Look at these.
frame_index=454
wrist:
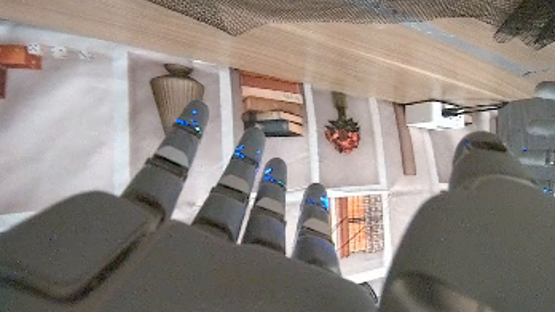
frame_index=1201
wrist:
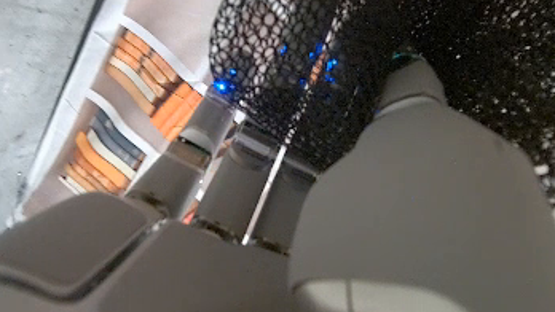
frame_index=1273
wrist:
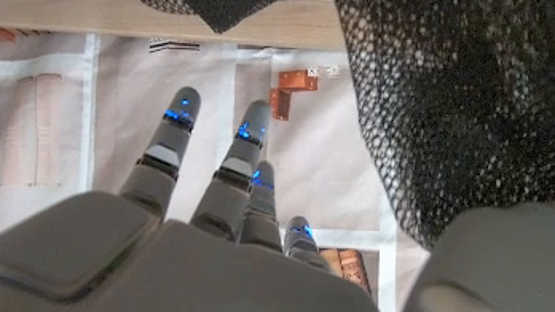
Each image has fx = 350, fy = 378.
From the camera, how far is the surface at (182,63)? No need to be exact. ~44 cm
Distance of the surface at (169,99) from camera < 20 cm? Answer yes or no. no
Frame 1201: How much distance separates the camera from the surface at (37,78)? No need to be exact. ~76 cm
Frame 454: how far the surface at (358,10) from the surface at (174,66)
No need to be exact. ~27 cm
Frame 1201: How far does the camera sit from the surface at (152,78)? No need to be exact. ~57 cm
